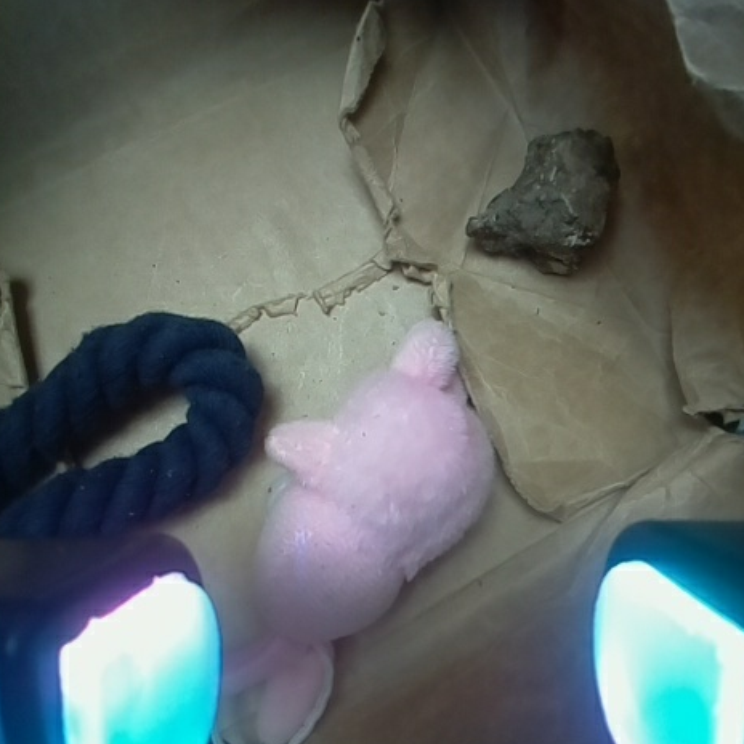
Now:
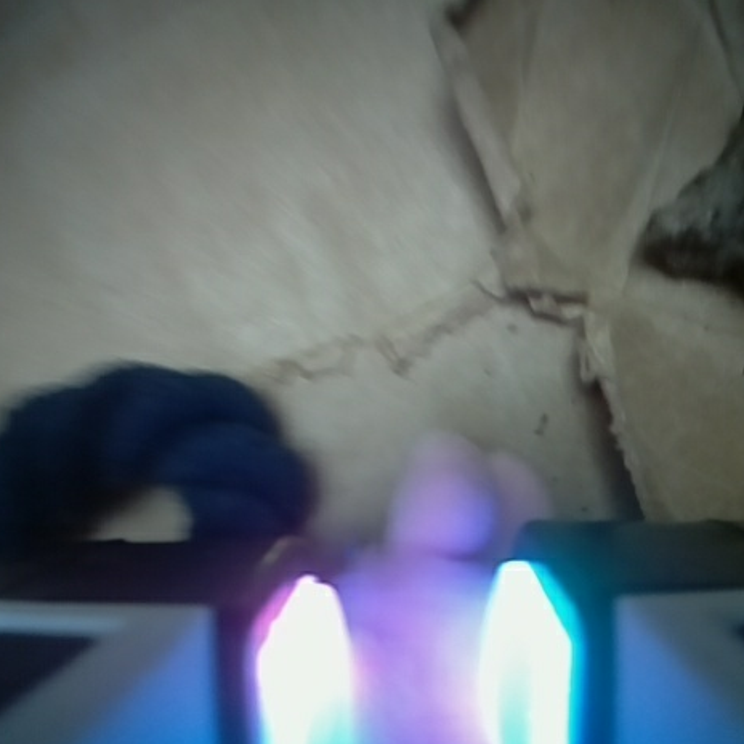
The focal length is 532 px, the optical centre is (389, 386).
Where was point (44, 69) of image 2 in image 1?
[115, 136]
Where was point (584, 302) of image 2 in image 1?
[435, 270]
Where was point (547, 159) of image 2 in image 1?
[411, 191]
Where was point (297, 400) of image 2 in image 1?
[266, 330]
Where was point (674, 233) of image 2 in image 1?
[478, 228]
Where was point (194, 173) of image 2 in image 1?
[207, 199]
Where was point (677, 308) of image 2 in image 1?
[493, 276]
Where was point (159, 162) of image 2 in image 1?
[186, 193]
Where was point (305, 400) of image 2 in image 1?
[271, 330]
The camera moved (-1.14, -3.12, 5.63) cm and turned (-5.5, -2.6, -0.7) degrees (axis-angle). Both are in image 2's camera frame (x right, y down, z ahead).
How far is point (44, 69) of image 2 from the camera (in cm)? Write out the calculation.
Same point in image 1: (115, 136)
Lens distortion: too large to triangulate
Depth by eye ~ 8.2 cm
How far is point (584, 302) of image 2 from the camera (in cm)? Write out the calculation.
Same point in image 1: (435, 270)
Lens distortion: small
Without the rotation = (435, 270) rotated by (5.5, 2.6, 0.7) degrees = (463, 215)
Parallax in x = 463 - 584 = -121 px
Pixels from centre = 463 - 389 = 74 px
Depth = (focal length * move right - pixels from centre * move ahead) / parallax = (532 * (-1.14) - 74 * 5.63) / (-121) = (-606.48 - 416.62) / (-121) = -1023.1 / (-121) = 8.5 cm
